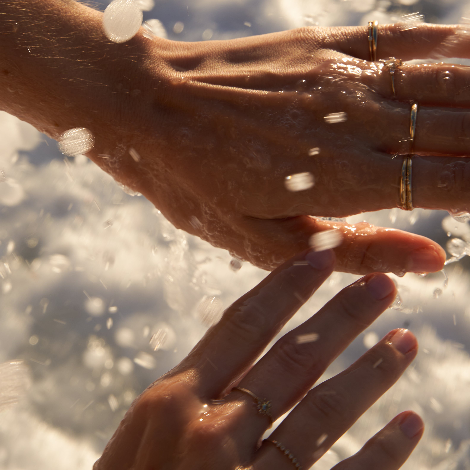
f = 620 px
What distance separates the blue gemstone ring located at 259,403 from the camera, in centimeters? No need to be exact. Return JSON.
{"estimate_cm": 26}
